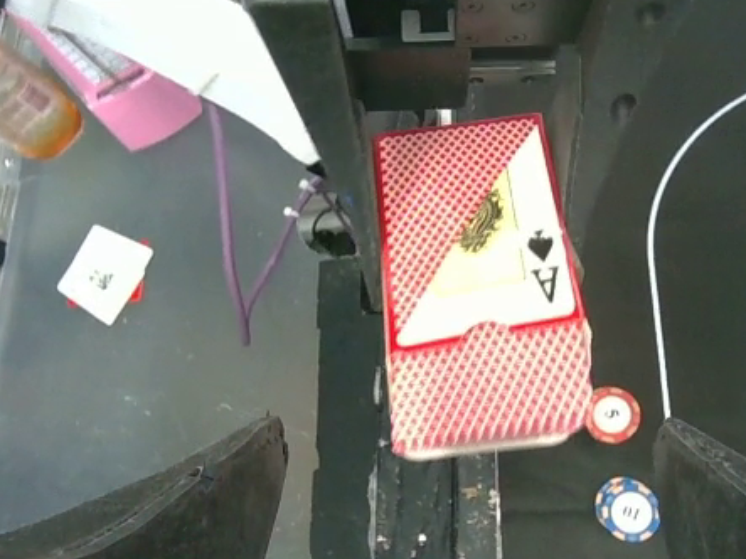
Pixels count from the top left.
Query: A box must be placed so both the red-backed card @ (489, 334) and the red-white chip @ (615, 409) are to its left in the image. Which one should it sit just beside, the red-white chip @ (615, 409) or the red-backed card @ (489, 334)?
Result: the red-white chip
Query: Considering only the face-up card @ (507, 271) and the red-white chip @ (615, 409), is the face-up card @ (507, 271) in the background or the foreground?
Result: the foreground
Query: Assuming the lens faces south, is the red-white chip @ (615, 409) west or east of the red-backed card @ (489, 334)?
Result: west
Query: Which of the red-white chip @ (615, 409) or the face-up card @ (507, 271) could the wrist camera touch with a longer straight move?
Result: the red-white chip
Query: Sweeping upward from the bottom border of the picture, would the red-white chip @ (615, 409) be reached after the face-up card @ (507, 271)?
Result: no
